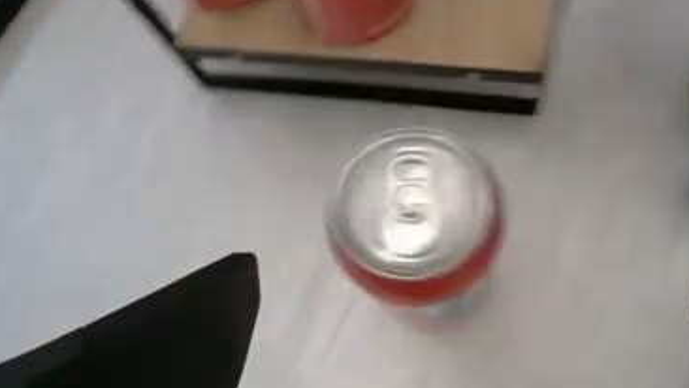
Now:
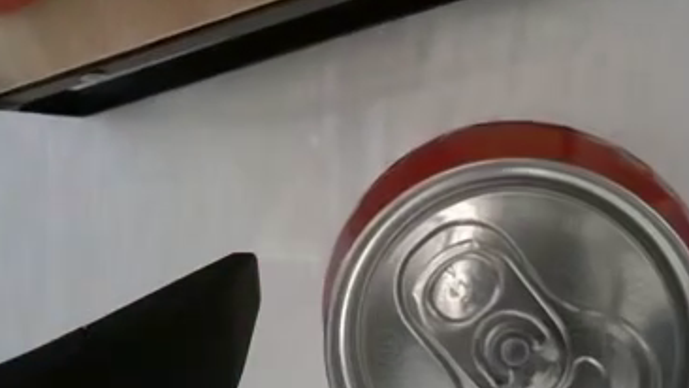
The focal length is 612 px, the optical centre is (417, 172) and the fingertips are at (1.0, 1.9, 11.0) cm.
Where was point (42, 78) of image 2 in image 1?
[210, 47]
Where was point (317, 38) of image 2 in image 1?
[359, 97]
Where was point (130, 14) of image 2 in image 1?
[273, 36]
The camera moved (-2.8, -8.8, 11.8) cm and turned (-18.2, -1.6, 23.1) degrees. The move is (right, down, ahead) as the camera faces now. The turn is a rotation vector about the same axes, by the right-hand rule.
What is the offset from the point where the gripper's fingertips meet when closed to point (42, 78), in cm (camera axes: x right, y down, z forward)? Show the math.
Same point in image 1: (210, 47)
Lens distortion: small
With the camera's turn undone = (210, 47) rotated by (18.2, 1.6, -23.1) degrees = (133, -66)
Shift in y = -66 - 78 = -144 px
Pixels from centre = -66 - 172 = -238 px
Depth = (focal length × move down - pixels from centre × move ahead) / shift = (612 × (-8.8) - (-238) × 11.8) / (-144) = (-5385.6 - (-2808.4)) / (-144) = -2577.2 / (-144) = 17.9 cm
Right of the camera = (x - centre x) × depth / focal length = (42 - 417) × 17.9 / 612 = -11.0 cm
Down from the camera = (y - centre y) × depth / focal length = (78 - 172) × 17.9 / 612 = -2.7 cm
From the fingertips = (right, down, depth) - fingertips = (-11.0, -2.7, 17.9) - (1.0, 1.9, 11.0) = (-12.0, -4.6, 6.9) cm
Between the fingers? no
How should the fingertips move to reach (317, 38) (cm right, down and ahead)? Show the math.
Same point in image 1: (359, 97)
Lens distortion: small
With the camera's turn undone = (359, 97) rotated by (18.2, 1.6, -23.1) degrees = (304, -80)
Shift in y = -80 - 38 = -118 px
Pixels from centre = -80 - 172 = -252 px
Depth = (focal length × move down - pixels from centre × move ahead) / shift = (612 × (-8.8) - (-252) × 11.8) / (-118) = (-5385.6 - (-2973.6)) / (-118) = -2412 / (-118) = 20.4 cm
Right of the camera = (x - centre x) × depth / focal length = (317 - 417) × 20.4 / 612 = -3.3 cm
Down from the camera = (y - centre y) × depth / focal length = (38 - 172) × 20.4 / 612 = -4.5 cm
From the fingertips = (right, down, depth) - fingertips = (-3.3, -4.5, 20.4) - (1.0, 1.9, 11.0) = (-4.3, -6.4, 9.4) cm
Between the fingers? no
